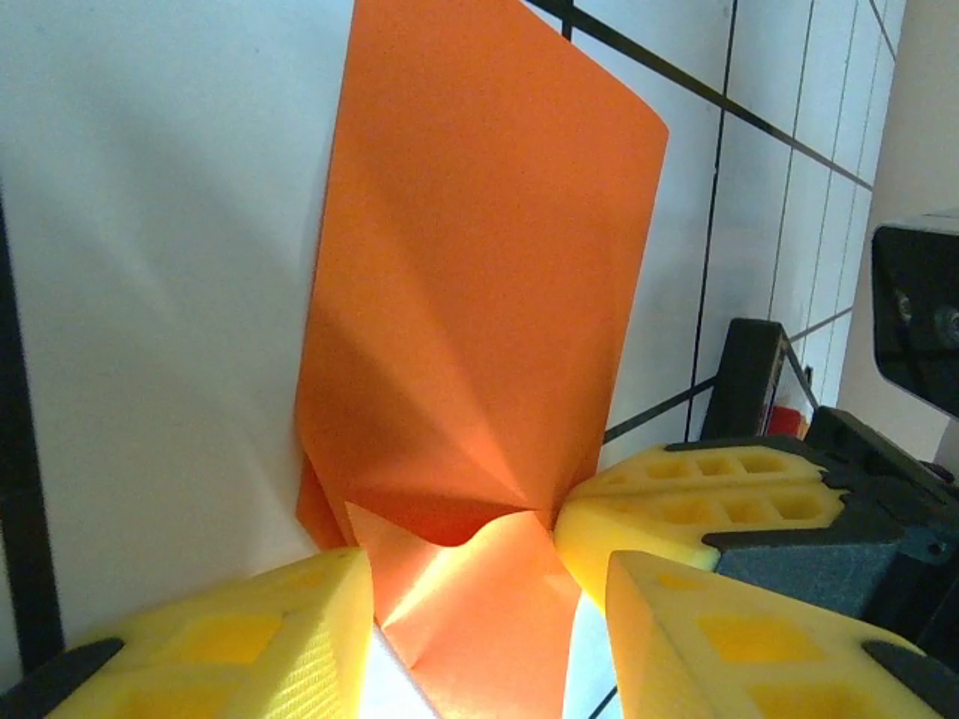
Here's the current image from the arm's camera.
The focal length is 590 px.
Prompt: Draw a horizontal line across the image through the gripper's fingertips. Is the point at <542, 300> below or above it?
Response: above

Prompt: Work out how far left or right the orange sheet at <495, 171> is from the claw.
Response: right 0.2 cm

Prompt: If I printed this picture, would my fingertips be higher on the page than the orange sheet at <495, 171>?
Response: no

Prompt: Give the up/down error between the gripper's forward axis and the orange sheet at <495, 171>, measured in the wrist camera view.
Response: up 5.5 cm

